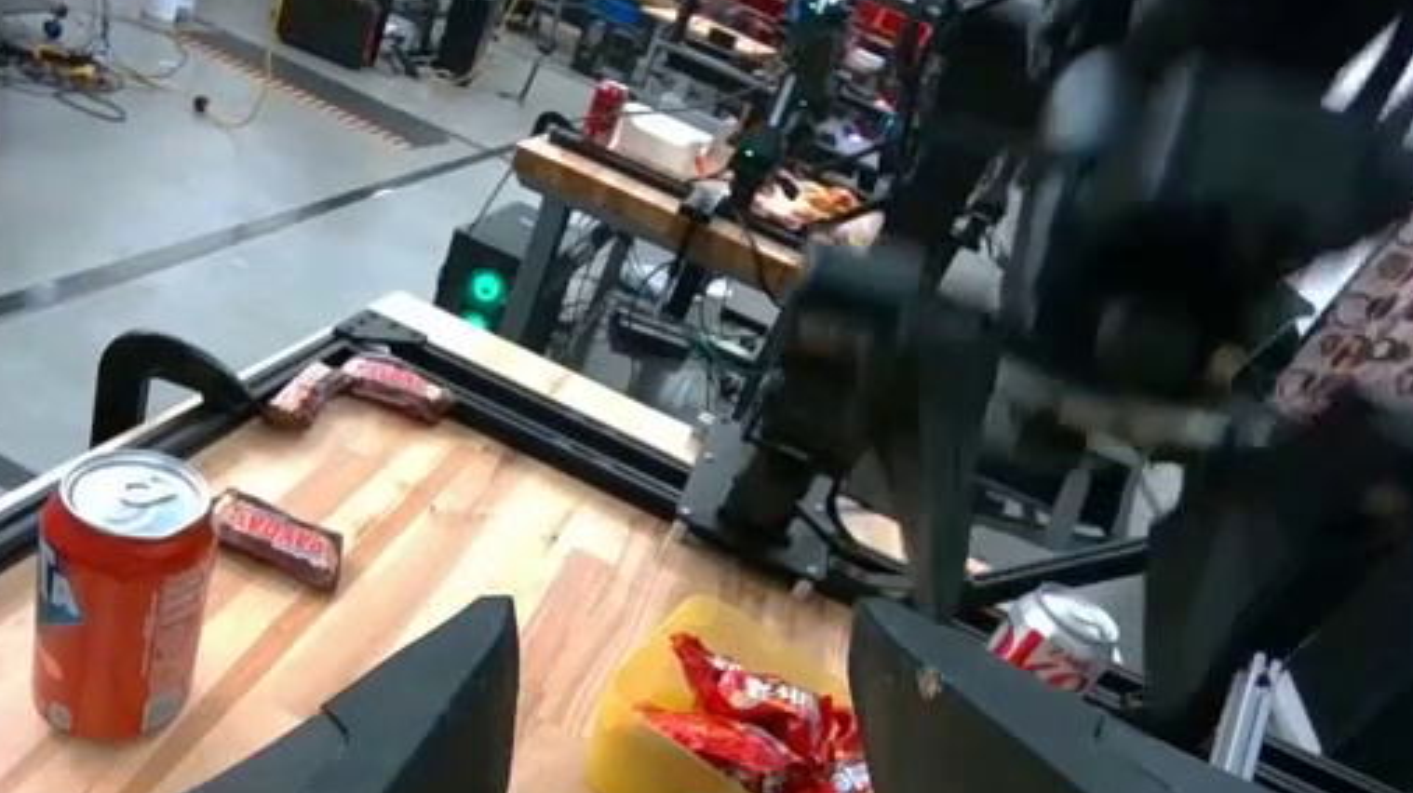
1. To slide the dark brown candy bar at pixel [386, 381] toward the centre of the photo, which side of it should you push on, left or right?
left
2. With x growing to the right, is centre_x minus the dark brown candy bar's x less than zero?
no
